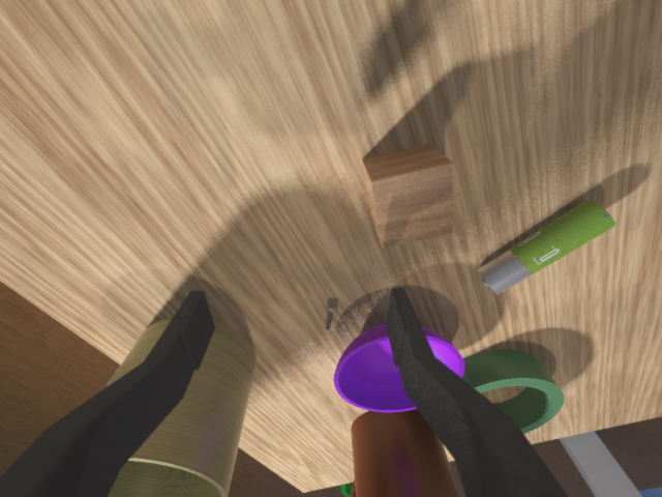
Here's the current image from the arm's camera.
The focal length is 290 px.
1. how far ahead of the gripper tips is the bowl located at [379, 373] along its axis
around 54 mm
2. How far off is the block from the hand's fingertips?
around 64 mm
3. is it lined up with the bolt within 29 mm or not
Yes or no?
no
4. Going 80 mm along the direction the fingers point: short of the roll of tape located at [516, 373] still? Yes or no?
no
5. I want to know how far the battery is from the camera.
around 153 mm
6. left/right distance from the fingertips to the mug located at [398, 457]
right: 66 mm
7. Robot, is the mug located at [192, 422] under 230 mm from your finger tips? Yes or no?
yes
